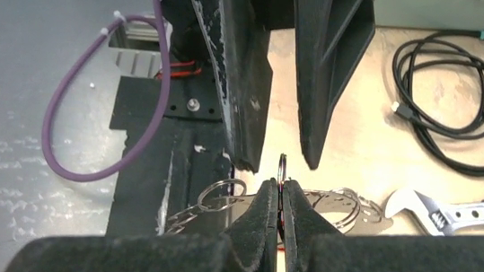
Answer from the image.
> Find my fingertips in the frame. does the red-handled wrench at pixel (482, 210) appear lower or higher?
lower
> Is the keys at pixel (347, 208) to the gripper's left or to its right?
right
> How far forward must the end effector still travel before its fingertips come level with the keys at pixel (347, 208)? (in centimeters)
11.6 centimeters
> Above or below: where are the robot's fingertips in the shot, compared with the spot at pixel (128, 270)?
above
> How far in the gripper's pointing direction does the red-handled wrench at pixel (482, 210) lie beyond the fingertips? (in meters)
0.121 meters
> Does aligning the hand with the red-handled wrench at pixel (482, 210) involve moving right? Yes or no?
yes
